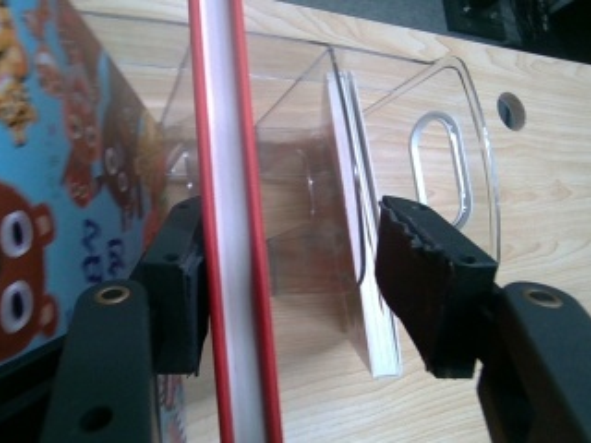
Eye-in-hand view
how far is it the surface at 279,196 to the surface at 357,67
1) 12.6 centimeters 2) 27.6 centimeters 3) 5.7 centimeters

1

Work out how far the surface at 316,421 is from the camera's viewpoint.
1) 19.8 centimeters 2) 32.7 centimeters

2

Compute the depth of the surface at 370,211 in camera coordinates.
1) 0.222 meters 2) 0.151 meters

1

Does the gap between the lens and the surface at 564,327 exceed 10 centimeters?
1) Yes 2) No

2

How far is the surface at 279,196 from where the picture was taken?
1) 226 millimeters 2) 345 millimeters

2

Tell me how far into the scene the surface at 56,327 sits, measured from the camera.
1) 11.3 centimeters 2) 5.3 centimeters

1

